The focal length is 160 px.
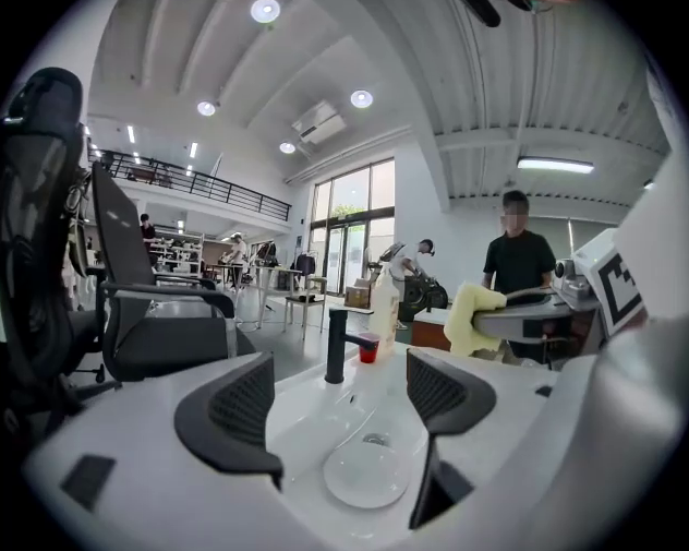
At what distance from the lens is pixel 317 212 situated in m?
5.896

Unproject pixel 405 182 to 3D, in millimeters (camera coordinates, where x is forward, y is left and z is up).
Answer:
(3803, -1589, 2414)

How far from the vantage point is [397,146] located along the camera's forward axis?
3.874 metres

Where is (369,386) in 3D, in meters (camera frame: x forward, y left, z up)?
(0.381, -0.065, -0.291)

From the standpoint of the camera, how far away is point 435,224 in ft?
11.162

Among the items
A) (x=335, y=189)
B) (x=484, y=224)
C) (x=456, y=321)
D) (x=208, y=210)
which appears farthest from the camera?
(x=335, y=189)

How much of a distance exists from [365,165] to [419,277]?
13.624 feet

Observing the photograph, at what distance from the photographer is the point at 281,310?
278.0 centimetres

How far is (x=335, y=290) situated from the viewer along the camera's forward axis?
535.5 centimetres

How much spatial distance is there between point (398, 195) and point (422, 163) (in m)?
1.097

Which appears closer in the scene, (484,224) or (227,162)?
(484,224)

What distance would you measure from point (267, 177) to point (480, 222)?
6769mm

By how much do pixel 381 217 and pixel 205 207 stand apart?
5.286 metres

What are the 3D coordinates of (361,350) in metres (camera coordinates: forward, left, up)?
(0.468, -0.051, -0.227)

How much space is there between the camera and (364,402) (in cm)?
35.5

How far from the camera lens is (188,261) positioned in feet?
12.127

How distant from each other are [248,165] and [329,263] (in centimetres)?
454.8

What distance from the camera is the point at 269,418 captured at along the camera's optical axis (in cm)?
21.3

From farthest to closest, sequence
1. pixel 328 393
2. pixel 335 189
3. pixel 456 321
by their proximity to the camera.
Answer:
1. pixel 335 189
2. pixel 328 393
3. pixel 456 321

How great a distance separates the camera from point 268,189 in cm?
540.7

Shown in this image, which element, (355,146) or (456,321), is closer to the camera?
(456,321)

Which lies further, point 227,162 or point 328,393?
point 227,162

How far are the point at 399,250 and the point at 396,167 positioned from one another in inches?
117.88
